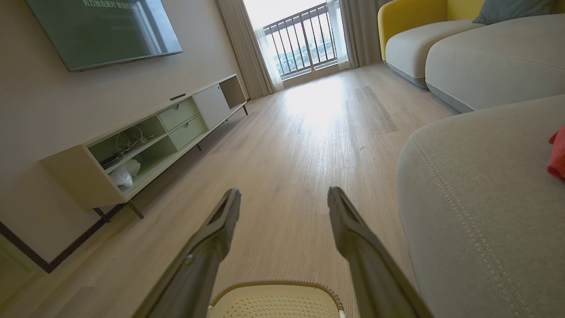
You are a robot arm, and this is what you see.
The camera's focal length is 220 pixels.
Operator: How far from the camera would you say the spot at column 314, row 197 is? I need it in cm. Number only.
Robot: 92
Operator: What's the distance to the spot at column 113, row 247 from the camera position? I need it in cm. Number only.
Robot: 112
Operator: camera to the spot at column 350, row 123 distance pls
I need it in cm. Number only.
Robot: 146
